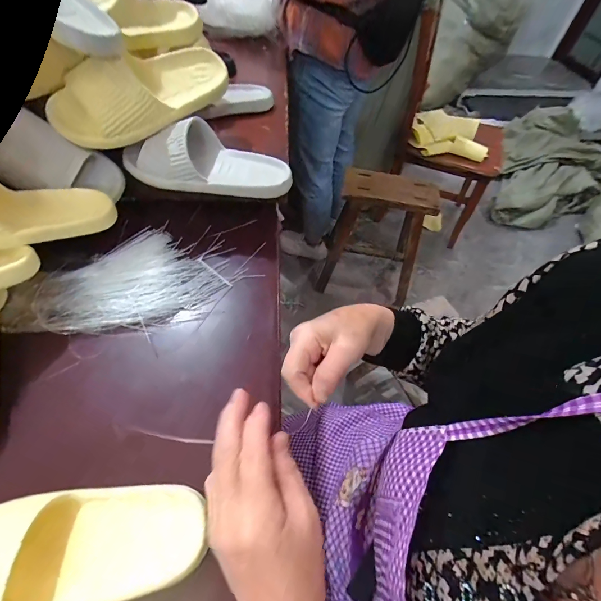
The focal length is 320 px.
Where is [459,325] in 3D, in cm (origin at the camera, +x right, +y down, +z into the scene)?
(19.6, 3.1, 40.0)

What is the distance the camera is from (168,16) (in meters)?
0.582

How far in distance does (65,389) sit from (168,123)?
40.1 centimetres

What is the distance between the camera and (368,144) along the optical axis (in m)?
1.563

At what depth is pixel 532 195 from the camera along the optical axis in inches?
72.16

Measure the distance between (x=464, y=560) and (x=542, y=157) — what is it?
2558 mm

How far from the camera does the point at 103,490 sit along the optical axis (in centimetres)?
32.7

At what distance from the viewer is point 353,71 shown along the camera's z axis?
88.6cm

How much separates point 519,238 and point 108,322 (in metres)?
1.871

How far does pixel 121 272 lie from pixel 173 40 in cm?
41.6

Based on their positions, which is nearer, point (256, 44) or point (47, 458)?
point (47, 458)

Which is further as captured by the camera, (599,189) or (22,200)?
(599,189)

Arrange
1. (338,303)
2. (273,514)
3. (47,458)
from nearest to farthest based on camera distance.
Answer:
(273,514), (47,458), (338,303)

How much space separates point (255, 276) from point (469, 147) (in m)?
1.373

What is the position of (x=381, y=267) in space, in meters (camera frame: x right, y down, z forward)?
(0.385, -0.159, 1.532)

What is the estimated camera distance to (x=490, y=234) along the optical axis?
1.824 meters

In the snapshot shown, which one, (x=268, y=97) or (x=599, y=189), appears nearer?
(x=268, y=97)

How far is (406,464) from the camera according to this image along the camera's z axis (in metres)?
0.265

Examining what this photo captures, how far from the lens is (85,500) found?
0.320 meters

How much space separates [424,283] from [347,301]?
0.367 meters

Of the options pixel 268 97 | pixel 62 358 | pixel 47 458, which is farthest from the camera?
pixel 268 97

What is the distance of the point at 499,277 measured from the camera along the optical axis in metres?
1.597

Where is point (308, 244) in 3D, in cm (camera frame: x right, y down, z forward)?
(3.9, -26.9, 155.6)
